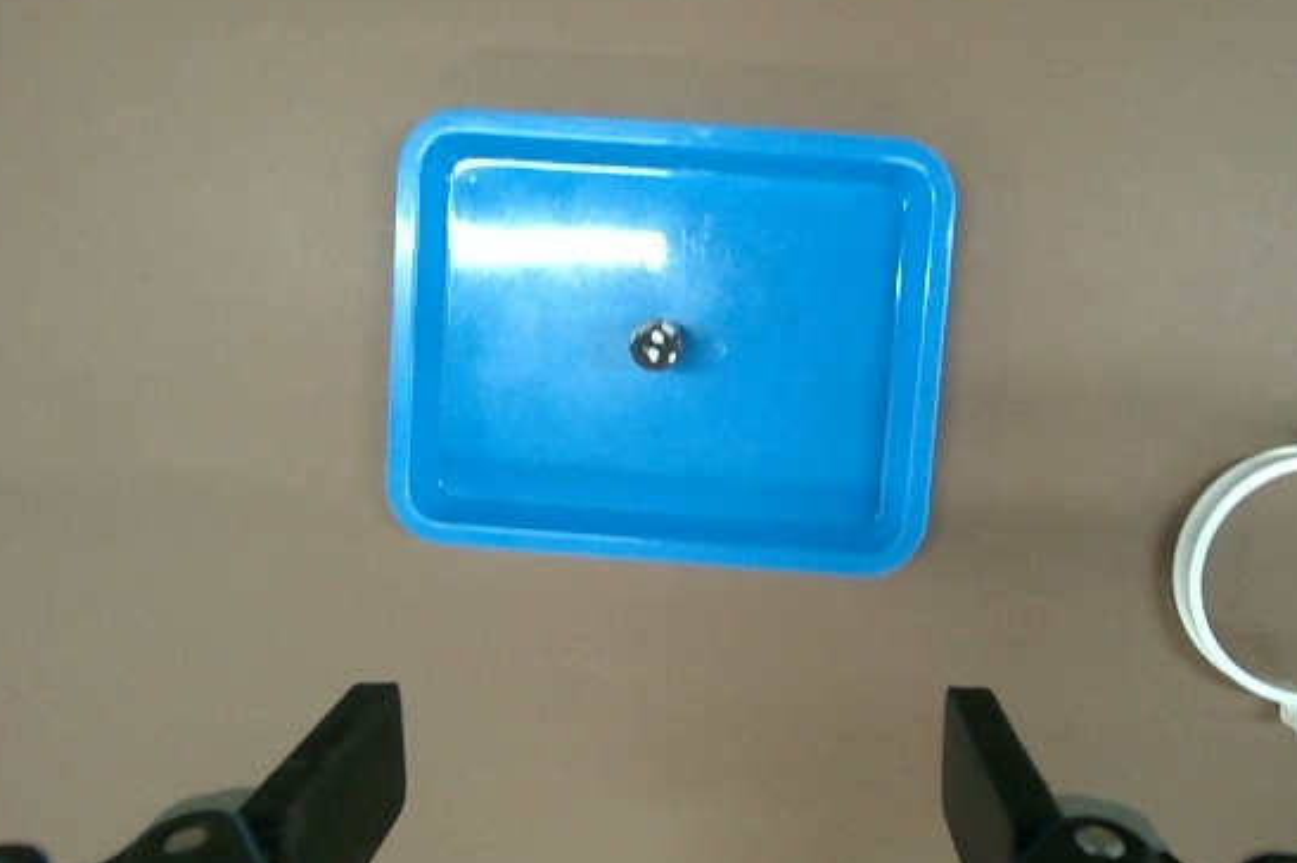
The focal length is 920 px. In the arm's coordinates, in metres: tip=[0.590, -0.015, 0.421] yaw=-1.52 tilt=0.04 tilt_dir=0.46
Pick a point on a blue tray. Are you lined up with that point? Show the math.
Blue tray: pixel (752, 430)
Spot straight below the gripper: (725, 453)
Error right in the picture ~ 0.018 m
Error up in the picture ~ 0.014 m
Picture right, in the arm's axes = (cos(yaw), sin(yaw)) = (cos(-1.52), sin(-1.52)) = (0.051, -0.999)
Picture up, in the arm's axes = (-sin(yaw), cos(yaw)) = (0.999, 0.051)
Move = error right * picture right + error up * picture up = 0.018 * (0.051, -0.999) + 0.014 * (0.999, 0.051) = (0.015, -0.017) m
Target = tip + move = (0.590, -0.015) + (0.015, -0.017) = (0.605, -0.032) m
Length of the move = sqrt(0.015**2 + (-0.017)**2) = 0.023 m
Lined up (within 0.02 m)? 0.023 >= 0.02, so no
